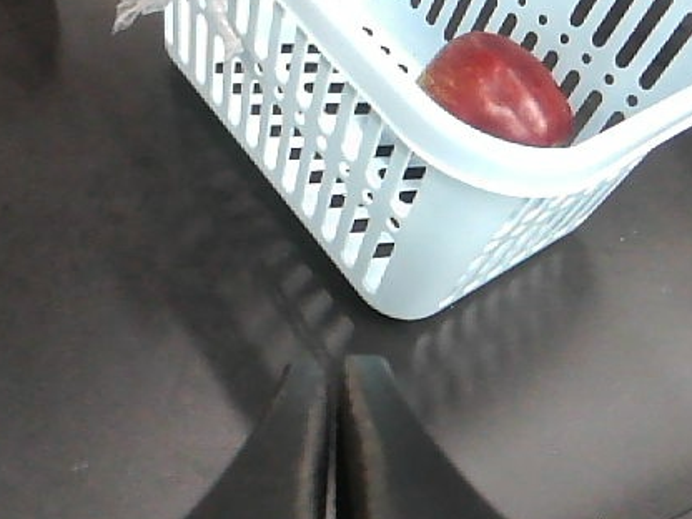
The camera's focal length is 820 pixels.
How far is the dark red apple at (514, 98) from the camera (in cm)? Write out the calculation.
Actual size ~ 7.9 cm
Endpoints: (441, 50), (571, 136)
Apparent size = sqrt((571 - 441)**2 + (136 - 50)**2) = 156 px
Depth = focal length * actual size / apparent size = 820 * 7.9 / 156 = 41.5 cm
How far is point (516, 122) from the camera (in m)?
0.397
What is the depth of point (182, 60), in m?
0.438
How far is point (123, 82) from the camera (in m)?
0.447
